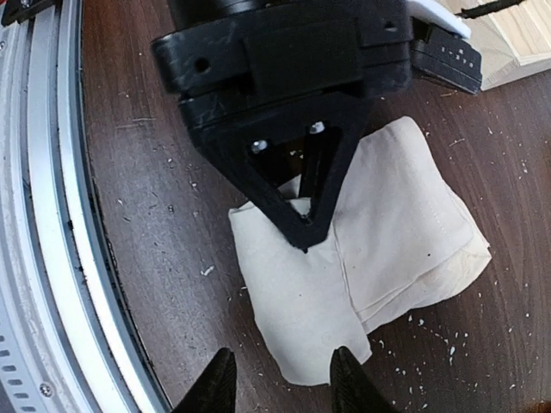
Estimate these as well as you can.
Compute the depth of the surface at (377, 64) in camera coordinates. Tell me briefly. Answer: Somewhere near 0.067m.
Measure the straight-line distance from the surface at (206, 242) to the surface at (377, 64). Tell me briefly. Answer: Approximately 0.125m.
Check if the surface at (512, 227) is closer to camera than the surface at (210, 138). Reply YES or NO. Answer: NO
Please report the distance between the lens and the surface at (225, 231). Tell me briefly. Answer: Its depth is about 0.159m.
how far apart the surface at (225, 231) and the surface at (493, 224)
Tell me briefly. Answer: I get 0.190m.
